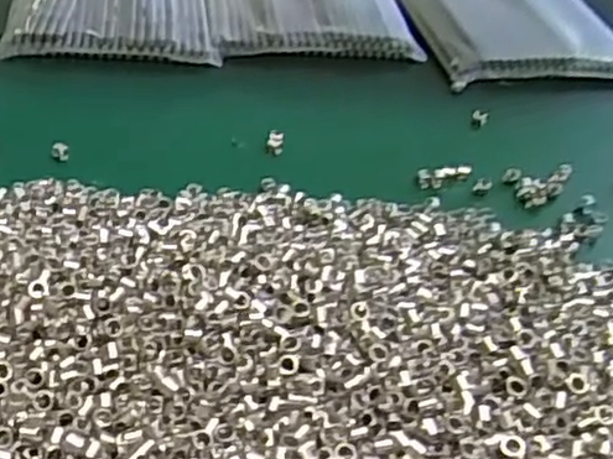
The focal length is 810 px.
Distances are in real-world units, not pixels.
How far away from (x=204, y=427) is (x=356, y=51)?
46.0cm

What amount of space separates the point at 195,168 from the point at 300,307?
18.9 centimetres

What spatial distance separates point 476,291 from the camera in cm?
50.5

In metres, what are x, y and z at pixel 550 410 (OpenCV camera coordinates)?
(0.122, 0.093, 0.426)

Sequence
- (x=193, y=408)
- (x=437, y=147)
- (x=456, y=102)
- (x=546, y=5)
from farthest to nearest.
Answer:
1. (x=546, y=5)
2. (x=456, y=102)
3. (x=437, y=147)
4. (x=193, y=408)

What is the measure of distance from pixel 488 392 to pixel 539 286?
10.1 cm

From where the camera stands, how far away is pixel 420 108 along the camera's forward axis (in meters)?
0.700

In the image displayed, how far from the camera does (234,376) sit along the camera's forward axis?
406mm

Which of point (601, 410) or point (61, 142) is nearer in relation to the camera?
point (601, 410)

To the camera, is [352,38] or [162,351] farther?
[352,38]

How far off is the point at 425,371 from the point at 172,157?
266 mm

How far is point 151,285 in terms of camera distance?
43.9 centimetres

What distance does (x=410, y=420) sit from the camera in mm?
406

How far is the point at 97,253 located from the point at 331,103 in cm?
28.8

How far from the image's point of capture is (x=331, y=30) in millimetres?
758

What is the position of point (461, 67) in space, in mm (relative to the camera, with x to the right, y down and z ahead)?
(128, -136, 745)

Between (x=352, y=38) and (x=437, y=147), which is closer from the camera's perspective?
(x=437, y=147)

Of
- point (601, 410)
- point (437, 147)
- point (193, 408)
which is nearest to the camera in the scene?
point (193, 408)

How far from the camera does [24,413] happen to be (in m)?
0.374

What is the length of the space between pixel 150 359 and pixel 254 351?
0.178ft

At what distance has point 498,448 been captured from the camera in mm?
398

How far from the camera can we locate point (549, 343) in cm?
46.1

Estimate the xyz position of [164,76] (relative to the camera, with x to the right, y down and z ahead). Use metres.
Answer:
(-0.123, -0.129, 0.699)
